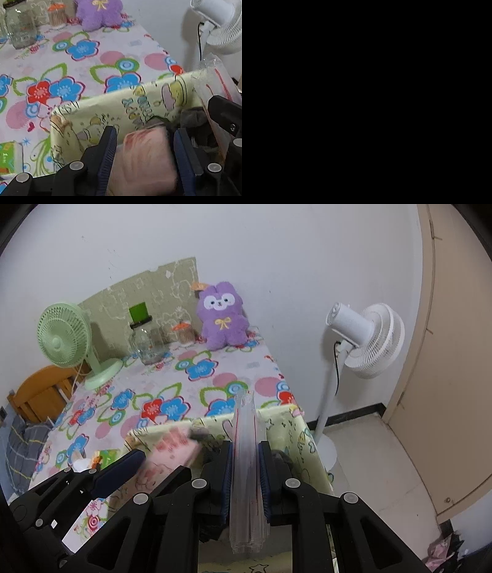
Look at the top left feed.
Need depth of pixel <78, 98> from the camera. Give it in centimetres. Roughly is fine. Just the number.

32

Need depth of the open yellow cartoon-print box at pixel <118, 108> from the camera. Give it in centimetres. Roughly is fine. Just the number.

19

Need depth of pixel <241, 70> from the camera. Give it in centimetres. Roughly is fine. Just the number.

114

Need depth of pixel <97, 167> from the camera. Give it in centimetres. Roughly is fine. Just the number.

8

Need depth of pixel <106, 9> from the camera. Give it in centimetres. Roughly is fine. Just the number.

47

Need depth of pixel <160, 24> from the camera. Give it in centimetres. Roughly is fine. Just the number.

72

